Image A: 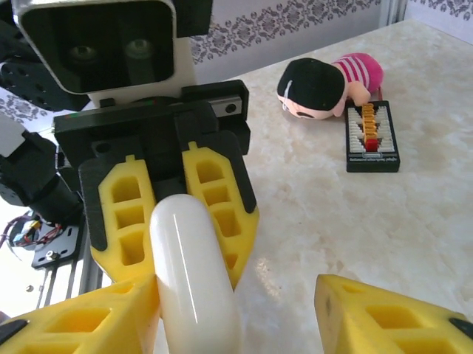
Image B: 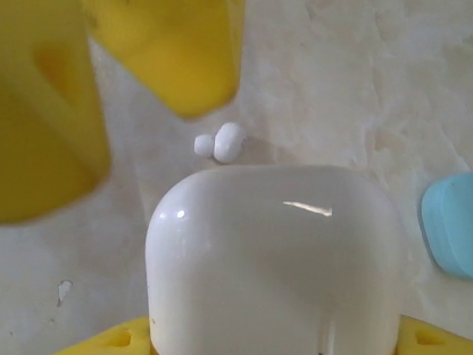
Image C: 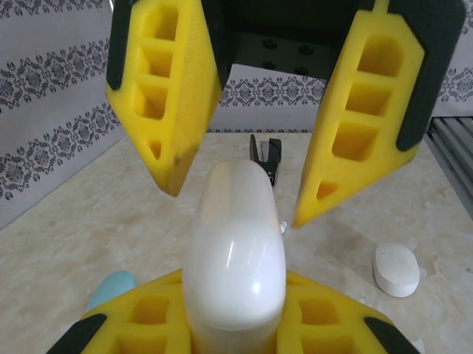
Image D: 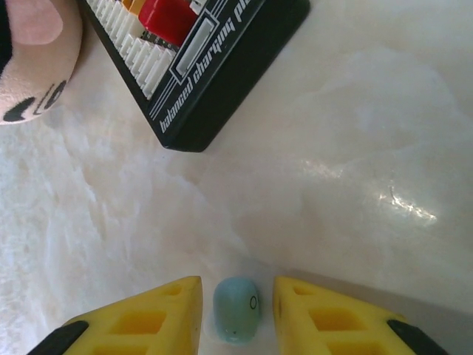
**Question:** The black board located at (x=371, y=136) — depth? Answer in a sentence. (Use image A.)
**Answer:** It's 41.2 cm away.

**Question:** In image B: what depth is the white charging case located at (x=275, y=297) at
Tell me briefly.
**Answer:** 6.8 cm, roughly.

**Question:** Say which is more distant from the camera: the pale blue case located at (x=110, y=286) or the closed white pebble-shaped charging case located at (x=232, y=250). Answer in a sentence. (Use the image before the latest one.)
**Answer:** The pale blue case is the more distant one.

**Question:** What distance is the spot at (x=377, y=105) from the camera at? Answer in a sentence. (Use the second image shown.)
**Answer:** The spot at (x=377, y=105) sits about 26.1 cm away.

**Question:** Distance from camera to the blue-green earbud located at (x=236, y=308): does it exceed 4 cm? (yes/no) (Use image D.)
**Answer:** yes

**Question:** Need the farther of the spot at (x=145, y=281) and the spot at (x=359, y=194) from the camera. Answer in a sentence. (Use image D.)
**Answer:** That would be the spot at (x=145, y=281).

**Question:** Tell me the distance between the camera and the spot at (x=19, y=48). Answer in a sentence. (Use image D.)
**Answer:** I'd estimate 13.2 cm.

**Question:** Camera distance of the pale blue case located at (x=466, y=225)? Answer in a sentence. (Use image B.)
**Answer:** It's roughly 23.4 cm from the lens.

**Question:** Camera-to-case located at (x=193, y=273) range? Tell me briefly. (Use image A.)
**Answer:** 8.5 cm, roughly.

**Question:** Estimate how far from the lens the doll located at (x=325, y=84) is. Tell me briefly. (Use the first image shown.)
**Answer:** About 43.2 cm from the camera.

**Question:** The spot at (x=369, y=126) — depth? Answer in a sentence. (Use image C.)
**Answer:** I'd estimate 7.8 cm.

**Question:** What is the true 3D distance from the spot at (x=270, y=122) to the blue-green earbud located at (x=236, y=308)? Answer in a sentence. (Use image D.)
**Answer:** I get 6.2 cm.

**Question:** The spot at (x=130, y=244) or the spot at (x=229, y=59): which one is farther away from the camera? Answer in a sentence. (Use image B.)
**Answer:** The spot at (x=130, y=244) is deeper.

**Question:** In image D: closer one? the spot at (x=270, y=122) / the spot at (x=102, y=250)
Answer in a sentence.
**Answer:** Pretty sure it's the spot at (x=270, y=122).

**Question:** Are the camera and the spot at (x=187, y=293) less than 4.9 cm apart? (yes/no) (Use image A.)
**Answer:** no

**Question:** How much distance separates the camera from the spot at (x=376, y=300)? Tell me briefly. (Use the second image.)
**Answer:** 6.8 cm, roughly.

